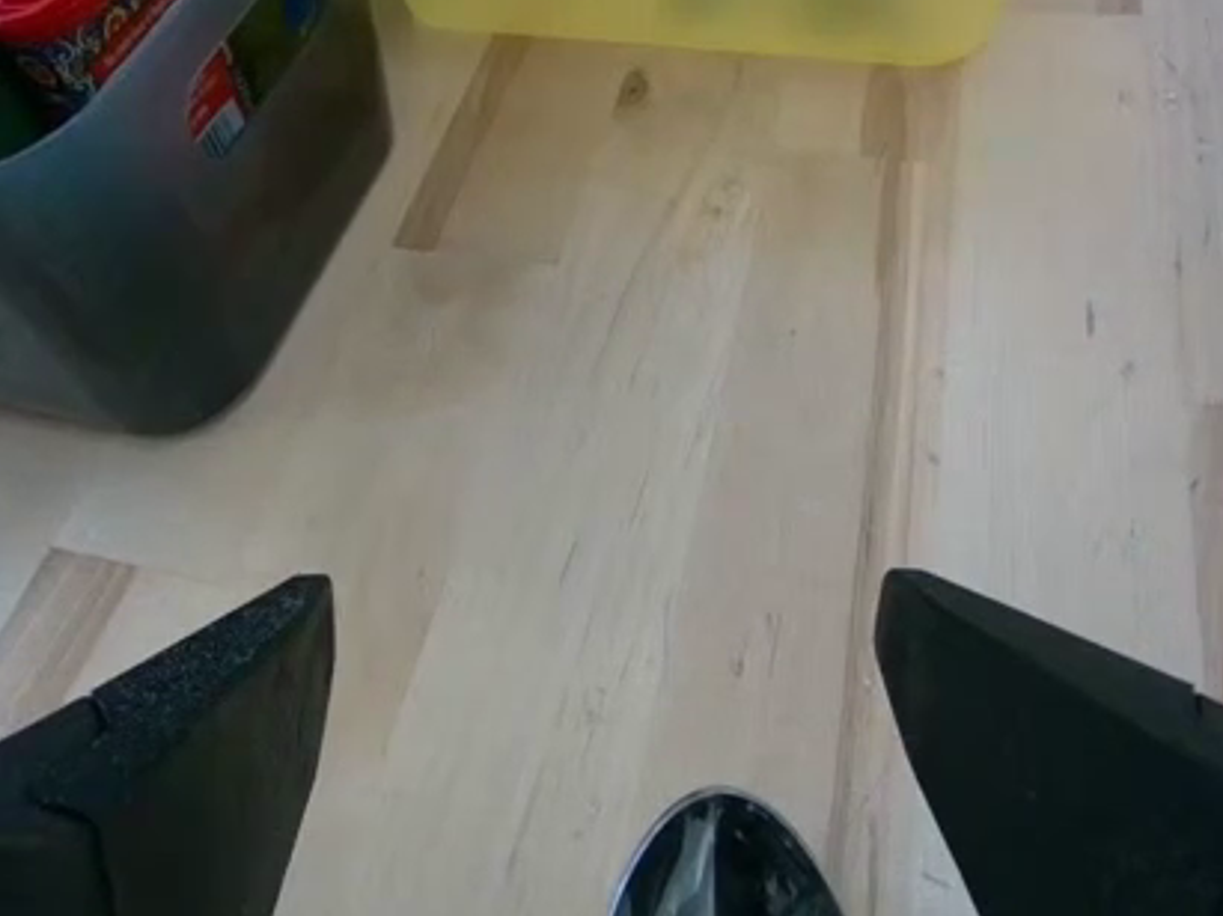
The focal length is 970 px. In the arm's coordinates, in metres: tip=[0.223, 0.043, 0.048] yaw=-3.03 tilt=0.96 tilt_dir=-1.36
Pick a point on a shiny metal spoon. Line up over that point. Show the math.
Shiny metal spoon: pixel (727, 905)
Spot straight below the gripper: (638, 772)
Offset right in the picture ≈ 0.011 m
Offset up in the picture ≈ -0.024 m
Picture right, in the arm's axes = (cos(yaw), sin(yaw)) = (cos(-3.03), sin(-3.03)) = (-0.994, -0.111)
Picture up, in the arm's axes = (-sin(yaw), cos(yaw)) = (0.111, -0.994)
Move = offset right × picture right + offset up × picture up = 0.011 × (-0.994, -0.111) + (-0.024) × (0.111, -0.994) = (-0.014, 0.023) m
Goal = tip + move = (0.223, 0.043) + (-0.014, 0.023) = (0.209, 0.066) m
Distance to move = √((-0.014)² + 0.023²) = 0.027 m
Lined up before moving (within 0.02 m)? 0.027 ≥ 0.02, so no
